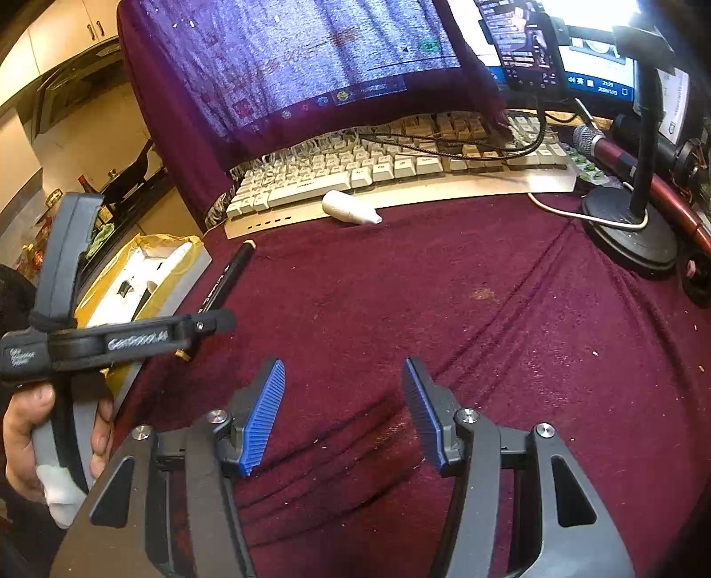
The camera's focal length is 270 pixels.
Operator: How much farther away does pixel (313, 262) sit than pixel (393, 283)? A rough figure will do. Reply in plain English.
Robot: Roughly 47 mm farther from the camera.
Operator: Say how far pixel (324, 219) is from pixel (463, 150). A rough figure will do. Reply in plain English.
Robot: 167 mm
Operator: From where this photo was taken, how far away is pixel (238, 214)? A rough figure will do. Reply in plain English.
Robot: Somewhere near 341 mm.
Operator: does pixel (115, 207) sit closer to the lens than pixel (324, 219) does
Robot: no
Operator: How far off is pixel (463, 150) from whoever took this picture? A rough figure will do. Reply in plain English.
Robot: Maybe 239 mm.
